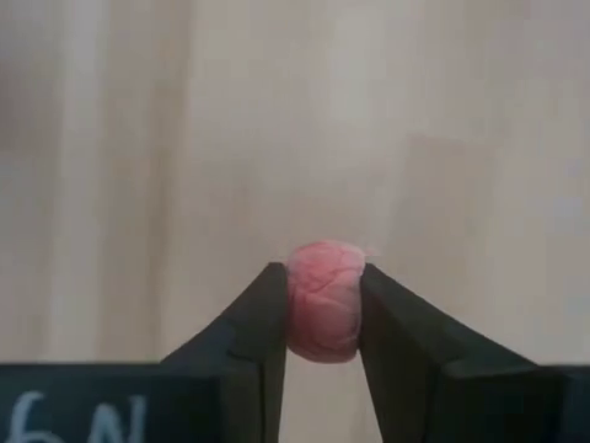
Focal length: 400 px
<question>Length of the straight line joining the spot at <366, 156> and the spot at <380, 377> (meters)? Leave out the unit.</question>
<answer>0.108</answer>
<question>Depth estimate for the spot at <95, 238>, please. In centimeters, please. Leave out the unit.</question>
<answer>16.1</answer>
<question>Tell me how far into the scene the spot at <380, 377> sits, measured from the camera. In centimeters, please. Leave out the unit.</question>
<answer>8.3</answer>
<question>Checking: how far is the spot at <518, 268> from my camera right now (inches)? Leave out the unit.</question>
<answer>7.5</answer>
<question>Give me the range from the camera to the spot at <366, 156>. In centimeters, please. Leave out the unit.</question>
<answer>17.1</answer>
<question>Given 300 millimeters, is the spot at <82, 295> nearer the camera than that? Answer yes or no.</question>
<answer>Yes</answer>
